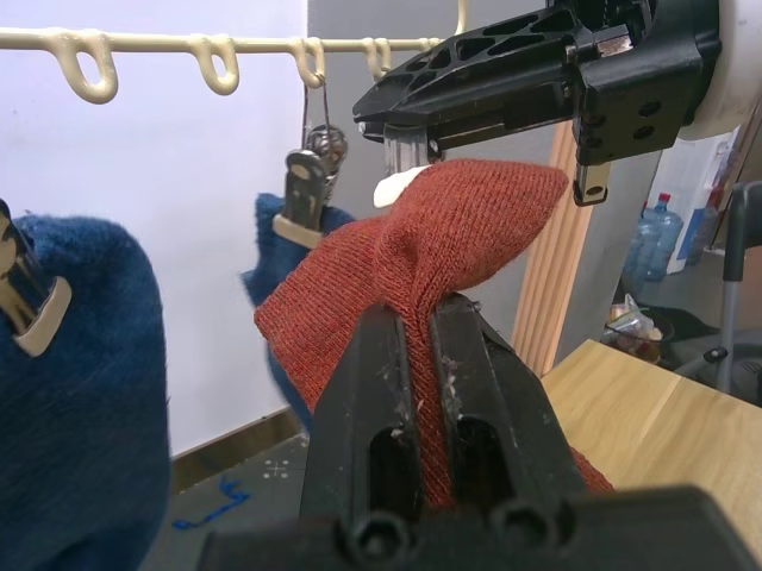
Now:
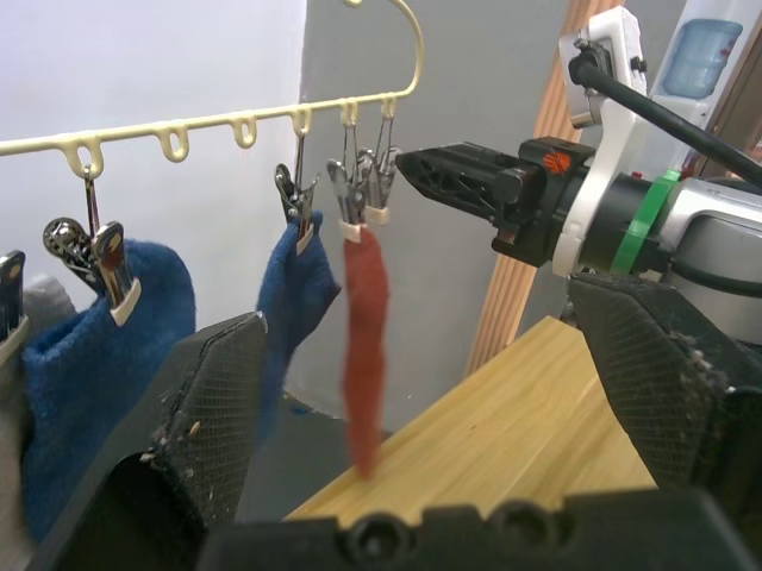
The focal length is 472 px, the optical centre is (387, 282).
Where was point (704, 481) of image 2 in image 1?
on the gripper
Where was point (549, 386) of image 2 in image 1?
[600, 422]
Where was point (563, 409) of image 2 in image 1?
[622, 452]
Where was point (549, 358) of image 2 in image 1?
[596, 388]
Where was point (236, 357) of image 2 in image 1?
on the gripper
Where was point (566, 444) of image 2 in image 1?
hidden
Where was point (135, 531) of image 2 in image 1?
on the gripper
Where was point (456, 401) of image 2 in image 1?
hidden
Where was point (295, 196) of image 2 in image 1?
moved
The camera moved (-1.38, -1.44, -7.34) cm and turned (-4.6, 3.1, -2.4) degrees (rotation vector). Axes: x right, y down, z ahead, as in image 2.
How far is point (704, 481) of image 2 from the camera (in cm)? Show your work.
In image 1: it moves with the camera, so can't triangulate
Depth ≈ 6.6 cm
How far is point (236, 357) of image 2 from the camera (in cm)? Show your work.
In image 1: it moves with the camera, so can't triangulate
Depth ≈ 8.9 cm
